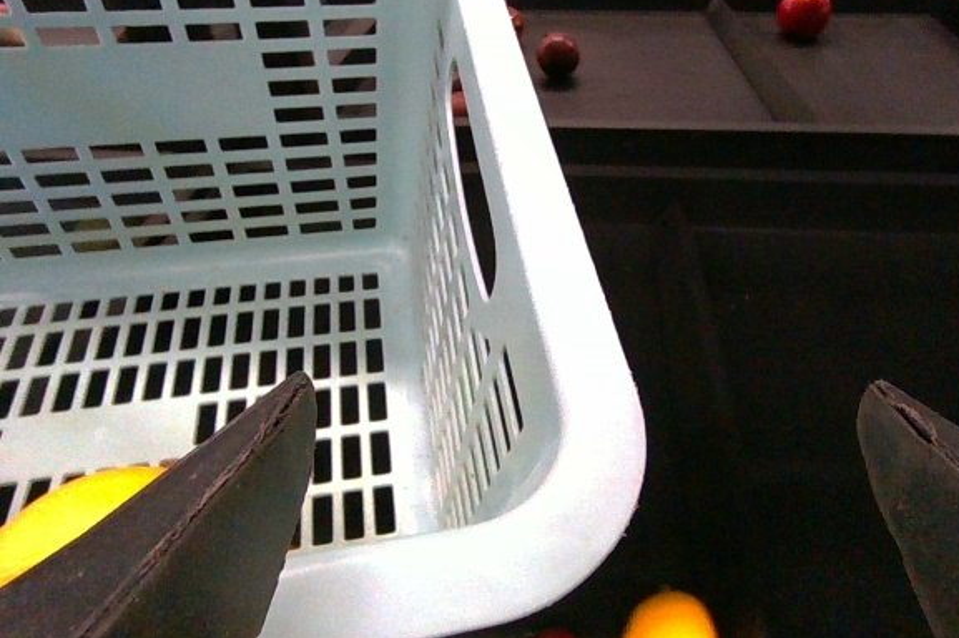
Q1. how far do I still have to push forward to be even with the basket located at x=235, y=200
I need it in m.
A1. 0.24 m

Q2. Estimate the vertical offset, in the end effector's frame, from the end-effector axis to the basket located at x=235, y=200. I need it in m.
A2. 0.08 m down

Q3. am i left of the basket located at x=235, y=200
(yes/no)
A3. no

